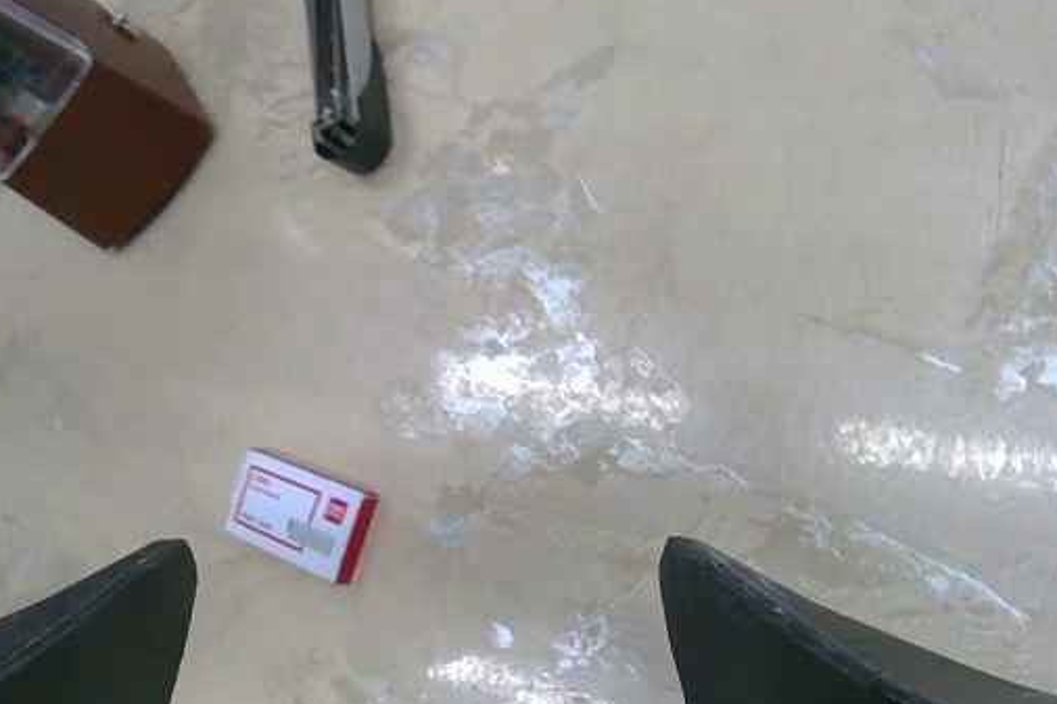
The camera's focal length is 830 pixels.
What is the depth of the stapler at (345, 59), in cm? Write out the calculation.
Real size ~ 3.1 cm
Edge pixels: (312, 62), (381, 56)
Apparent size = sqrt((381 - 312)**2 + (62 - 56)**2) = 69 px
Distance = focal length * real size / apparent size = 830 * 3.1 / 69 = 37.3 cm
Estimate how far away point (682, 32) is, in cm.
30.2
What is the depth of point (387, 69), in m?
0.373
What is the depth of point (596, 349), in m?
0.301
